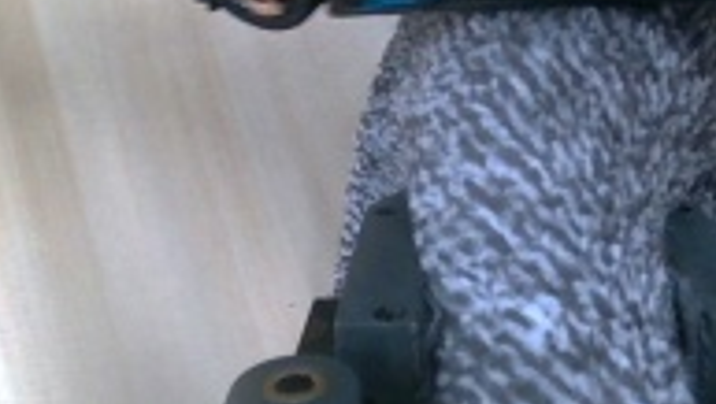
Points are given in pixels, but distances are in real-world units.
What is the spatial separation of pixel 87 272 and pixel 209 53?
55 millimetres

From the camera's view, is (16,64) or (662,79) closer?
(662,79)

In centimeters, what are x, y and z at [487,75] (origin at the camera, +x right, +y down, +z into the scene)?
(1.3, -1.3, 8.2)

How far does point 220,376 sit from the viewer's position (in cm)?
14.9

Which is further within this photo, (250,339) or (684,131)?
(250,339)

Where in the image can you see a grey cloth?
(562, 376)

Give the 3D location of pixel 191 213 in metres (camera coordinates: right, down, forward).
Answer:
(-0.033, 0.002, 0.167)

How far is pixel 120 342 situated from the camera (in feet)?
0.51

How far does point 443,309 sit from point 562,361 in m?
0.01

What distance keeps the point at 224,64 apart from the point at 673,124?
0.12 metres

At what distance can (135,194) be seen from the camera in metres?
0.17

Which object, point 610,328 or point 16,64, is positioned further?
point 16,64

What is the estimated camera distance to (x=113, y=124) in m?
0.18

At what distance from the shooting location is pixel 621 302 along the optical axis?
7.3 centimetres

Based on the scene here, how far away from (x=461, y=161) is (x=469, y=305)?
0.01m

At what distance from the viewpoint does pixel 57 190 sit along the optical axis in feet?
0.57

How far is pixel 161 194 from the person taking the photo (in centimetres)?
17.0

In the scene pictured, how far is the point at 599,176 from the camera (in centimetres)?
7.9
